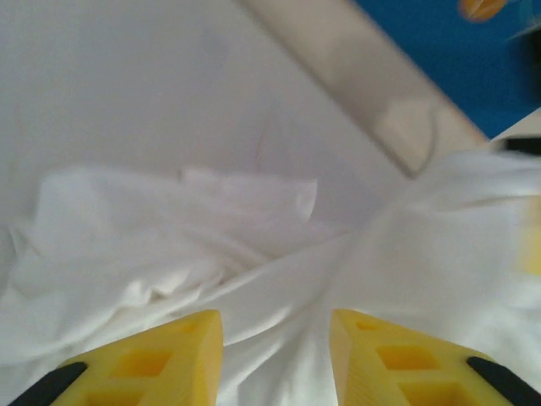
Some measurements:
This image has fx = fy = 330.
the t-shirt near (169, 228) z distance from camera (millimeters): 327
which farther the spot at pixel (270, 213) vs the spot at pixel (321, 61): spot at pixel (321, 61)
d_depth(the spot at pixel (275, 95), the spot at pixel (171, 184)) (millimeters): 192
